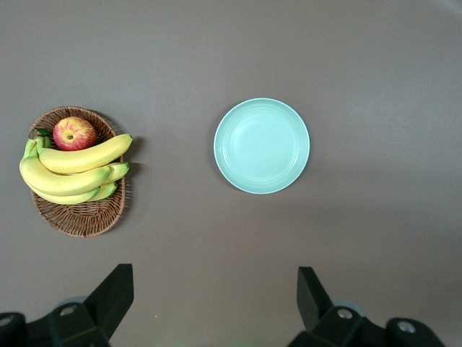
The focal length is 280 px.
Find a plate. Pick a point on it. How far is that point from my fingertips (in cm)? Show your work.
Where the fingertips would meet: pixel (215, 282), depth ≈ 16.4 cm
Plate: pixel (261, 146), depth ≈ 60.2 cm
Ahead = object depth − fingertip depth = 60.2 − 16.4 = 43.8 cm
Right of the fingertips ≈ 7.1 cm
Down from the fingertips ≈ -12.7 cm
Straight-line distance = √(ahead² + right² + down²) = √(43.8² + 7.1² + (-12.7)²) = 46.2 cm
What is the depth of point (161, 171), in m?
0.619
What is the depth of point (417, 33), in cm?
56.4
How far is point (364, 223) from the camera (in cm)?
63.0
